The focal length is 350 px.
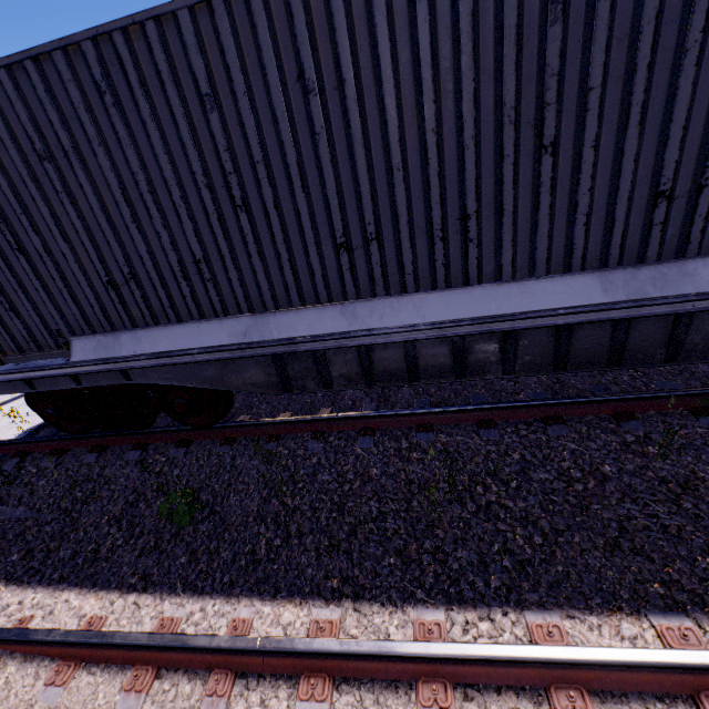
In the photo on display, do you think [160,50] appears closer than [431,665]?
No

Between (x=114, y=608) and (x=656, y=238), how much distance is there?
17.4 feet

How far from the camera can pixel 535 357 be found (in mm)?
3371

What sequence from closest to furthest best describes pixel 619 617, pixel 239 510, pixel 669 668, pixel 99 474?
pixel 669 668
pixel 619 617
pixel 239 510
pixel 99 474

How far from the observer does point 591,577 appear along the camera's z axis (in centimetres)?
251

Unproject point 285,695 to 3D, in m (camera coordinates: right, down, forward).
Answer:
(-0.43, 2.12, 2.21)

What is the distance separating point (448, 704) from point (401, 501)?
156 centimetres

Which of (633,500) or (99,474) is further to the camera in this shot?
(99,474)

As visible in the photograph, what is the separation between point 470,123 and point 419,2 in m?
0.81

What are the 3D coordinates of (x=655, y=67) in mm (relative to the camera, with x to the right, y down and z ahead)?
(2028, -1939, 2391)

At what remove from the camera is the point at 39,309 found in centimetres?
400

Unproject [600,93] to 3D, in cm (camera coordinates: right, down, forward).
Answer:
(172, -182, 247)

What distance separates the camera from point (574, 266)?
3018mm

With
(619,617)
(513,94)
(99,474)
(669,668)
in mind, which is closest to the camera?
(669,668)

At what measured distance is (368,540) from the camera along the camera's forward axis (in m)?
3.12

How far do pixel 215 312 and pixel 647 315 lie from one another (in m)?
3.94

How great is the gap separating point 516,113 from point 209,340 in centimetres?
331

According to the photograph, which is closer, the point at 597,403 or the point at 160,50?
the point at 160,50

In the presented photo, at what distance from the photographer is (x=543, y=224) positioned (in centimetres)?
290

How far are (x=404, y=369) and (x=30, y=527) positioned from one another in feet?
14.8

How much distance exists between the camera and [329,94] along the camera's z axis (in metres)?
2.70

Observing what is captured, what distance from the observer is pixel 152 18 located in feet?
8.52

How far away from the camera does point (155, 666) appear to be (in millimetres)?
2443
